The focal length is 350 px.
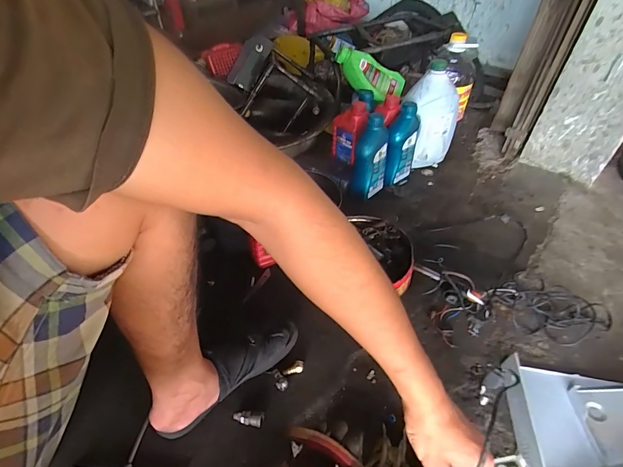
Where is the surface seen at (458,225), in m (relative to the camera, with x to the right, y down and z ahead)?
(0.388, -0.020, 0.936)

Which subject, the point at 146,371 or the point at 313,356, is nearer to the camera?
the point at 146,371

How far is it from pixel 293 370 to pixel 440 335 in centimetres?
29.9

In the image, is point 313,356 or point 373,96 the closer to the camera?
point 313,356

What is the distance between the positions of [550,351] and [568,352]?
3.4cm

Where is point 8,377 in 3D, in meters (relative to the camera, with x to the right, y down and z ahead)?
(-0.225, 0.107, 0.260)

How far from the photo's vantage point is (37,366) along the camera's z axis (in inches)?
10.76

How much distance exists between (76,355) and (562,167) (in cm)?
128.0

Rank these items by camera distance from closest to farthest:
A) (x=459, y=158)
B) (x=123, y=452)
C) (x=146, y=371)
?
(x=146, y=371) < (x=123, y=452) < (x=459, y=158)

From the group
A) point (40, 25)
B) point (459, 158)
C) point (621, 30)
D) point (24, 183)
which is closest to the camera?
point (40, 25)

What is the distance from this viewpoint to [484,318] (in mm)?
715

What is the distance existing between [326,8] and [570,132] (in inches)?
43.35

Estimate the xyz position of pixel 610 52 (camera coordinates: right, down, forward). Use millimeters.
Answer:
(741, -448, 880)

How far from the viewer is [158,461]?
21.84 inches

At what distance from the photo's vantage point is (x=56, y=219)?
0.809 ft

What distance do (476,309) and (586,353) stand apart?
210mm

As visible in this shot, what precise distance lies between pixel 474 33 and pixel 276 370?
5.505 ft

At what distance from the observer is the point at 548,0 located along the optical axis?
0.954 metres

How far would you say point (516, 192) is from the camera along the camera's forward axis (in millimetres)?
1033

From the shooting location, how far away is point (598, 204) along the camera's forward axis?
1026 millimetres

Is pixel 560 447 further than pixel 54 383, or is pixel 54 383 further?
pixel 560 447

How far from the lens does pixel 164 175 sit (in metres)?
0.235

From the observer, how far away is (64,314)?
0.276 meters
